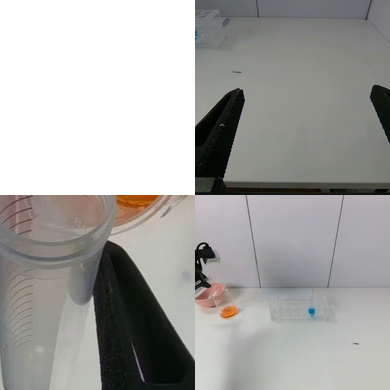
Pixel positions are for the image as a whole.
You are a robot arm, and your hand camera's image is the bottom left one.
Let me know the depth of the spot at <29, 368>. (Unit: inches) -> 5.7
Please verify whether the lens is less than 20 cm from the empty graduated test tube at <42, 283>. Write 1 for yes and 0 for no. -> 1
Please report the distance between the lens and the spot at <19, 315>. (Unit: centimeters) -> 12.3
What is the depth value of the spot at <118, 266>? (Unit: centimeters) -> 11.7
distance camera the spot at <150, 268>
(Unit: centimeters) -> 30.2
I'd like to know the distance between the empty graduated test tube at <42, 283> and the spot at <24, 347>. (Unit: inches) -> 1.3
